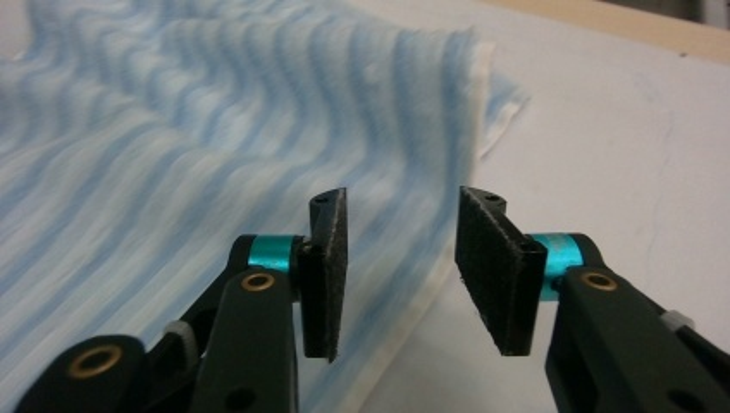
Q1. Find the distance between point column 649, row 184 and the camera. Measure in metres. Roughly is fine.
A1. 0.15 metres, roughly.

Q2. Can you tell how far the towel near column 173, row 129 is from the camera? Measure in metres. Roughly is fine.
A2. Depth: 0.17 metres.

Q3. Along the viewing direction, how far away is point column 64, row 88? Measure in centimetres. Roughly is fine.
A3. 19 centimetres, roughly.

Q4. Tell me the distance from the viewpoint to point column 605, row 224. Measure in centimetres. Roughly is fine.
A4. 14 centimetres or so.

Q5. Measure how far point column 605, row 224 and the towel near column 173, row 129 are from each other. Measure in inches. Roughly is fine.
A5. I get 7 inches.

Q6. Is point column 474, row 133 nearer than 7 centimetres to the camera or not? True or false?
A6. False.

